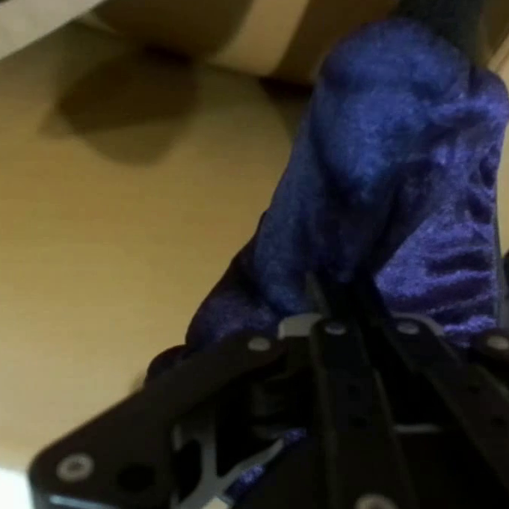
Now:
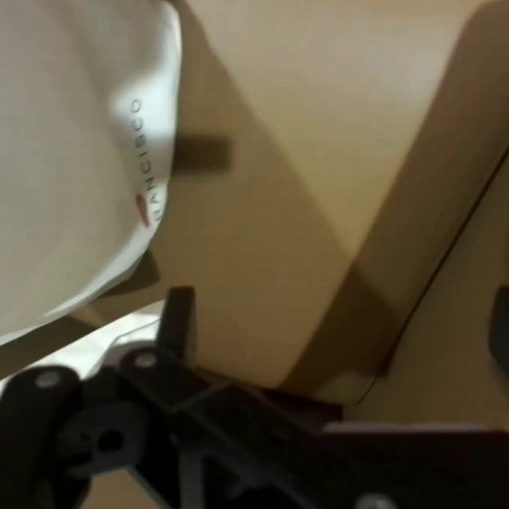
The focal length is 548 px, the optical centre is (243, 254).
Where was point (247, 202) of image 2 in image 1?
out of view
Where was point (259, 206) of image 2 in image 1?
out of view
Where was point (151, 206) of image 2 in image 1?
out of view
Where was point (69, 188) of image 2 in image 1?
out of view
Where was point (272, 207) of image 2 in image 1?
out of view
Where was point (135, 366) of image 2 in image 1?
on the gripper
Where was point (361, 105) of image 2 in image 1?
out of view
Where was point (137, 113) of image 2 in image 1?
out of view
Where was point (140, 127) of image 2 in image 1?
out of view
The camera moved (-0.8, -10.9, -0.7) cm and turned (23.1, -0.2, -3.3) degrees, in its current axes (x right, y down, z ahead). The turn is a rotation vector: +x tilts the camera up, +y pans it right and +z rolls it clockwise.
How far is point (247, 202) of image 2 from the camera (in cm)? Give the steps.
In image 1: out of view, so can't triangulate
Depth by eye ~ 51.9 cm
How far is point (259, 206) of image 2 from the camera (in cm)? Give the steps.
In image 1: out of view, so can't triangulate
Depth by eye ~ 51.9 cm
